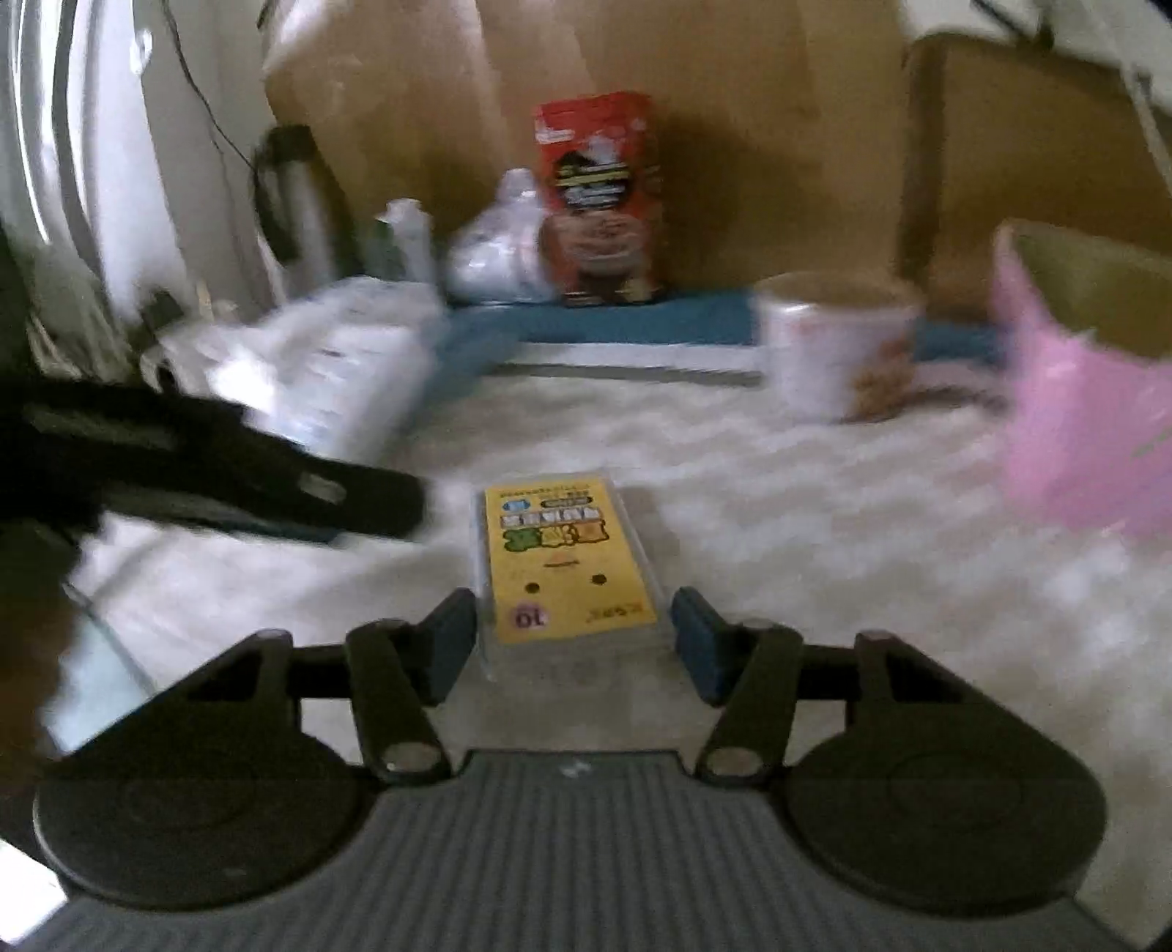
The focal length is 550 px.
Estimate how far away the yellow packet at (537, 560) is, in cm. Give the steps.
Actual span ≈ 4.5 cm
Opposite edges: (478, 569), (638, 545)
Apparent span = sqrt((638 - 478)^2 + (569 - 545)^2) = 162 px
Depth = focal length * actual span / apparent span = 550 * 4.5 / 162 = 15.3 cm
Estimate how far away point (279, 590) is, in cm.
19.9
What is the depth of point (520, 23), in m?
0.411
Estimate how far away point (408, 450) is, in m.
0.275
